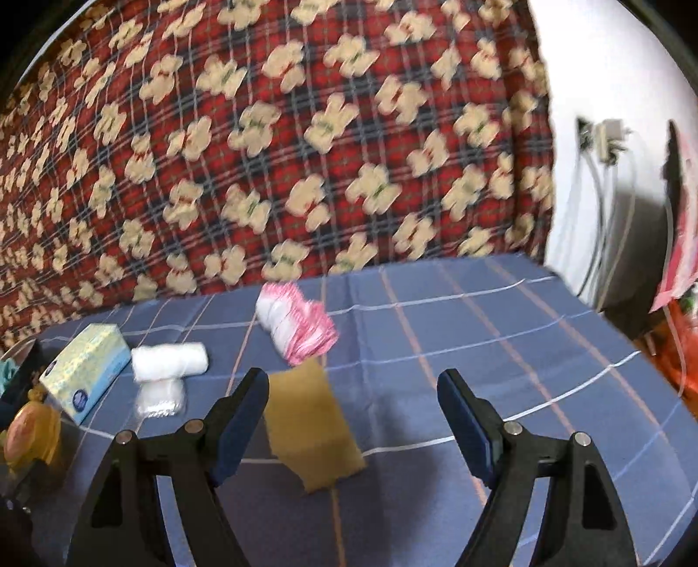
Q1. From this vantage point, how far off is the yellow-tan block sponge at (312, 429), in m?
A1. 0.123 metres from the camera.

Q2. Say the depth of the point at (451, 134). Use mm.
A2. It's roughly 328 millimetres from the lens.

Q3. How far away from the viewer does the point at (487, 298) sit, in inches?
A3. Approximately 12.4 inches.

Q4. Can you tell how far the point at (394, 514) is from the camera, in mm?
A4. 120 millimetres.

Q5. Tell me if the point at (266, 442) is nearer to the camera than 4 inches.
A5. No

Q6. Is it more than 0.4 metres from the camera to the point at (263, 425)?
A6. No

